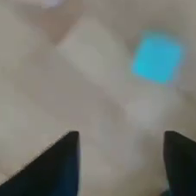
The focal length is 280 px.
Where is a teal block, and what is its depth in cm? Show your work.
Pixel: (157, 58)
Endpoints: (147, 79), (168, 36)
Span in pixels = √((168 - 147)² + (79 - 36)²) = 48 px
True span ≈ 3.9 cm
Distance = focal length · true span / span in pixels = 280 · 3.9 / 48 = 22.8 cm
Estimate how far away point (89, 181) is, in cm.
30.5
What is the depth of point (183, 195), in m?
0.09
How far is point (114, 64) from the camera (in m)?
0.24
